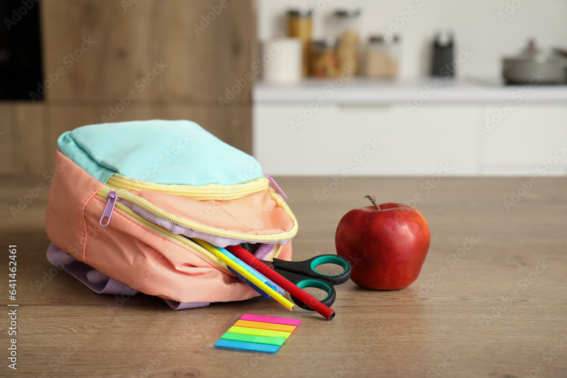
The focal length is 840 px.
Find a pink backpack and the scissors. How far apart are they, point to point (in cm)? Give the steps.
Pink backpack: at (161, 212), depth ≈ 65.1 cm
Scissors: at (313, 276), depth ≈ 67.7 cm
Gap across the image ≈ 13.0 cm
Depth gap = 67.7 - 65.1 = 2.6 cm
Distance = √(gap across the image² + depth gap²) = √(13.0² + 2.6²) = 13.3 cm
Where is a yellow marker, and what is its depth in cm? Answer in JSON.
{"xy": [245, 274], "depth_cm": 66.3}
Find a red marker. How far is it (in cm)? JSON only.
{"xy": [282, 281], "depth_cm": 66.3}
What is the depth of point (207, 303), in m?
0.673
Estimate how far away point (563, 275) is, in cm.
74.9
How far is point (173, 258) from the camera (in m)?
0.661
